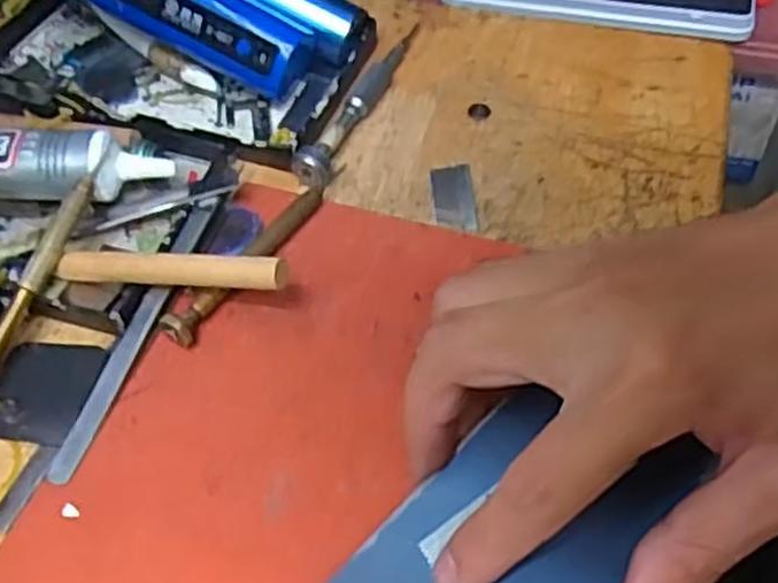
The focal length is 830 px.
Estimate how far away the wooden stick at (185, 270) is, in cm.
31.3
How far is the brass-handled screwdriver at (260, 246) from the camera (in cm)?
33.7
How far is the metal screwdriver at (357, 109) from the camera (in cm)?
40.8
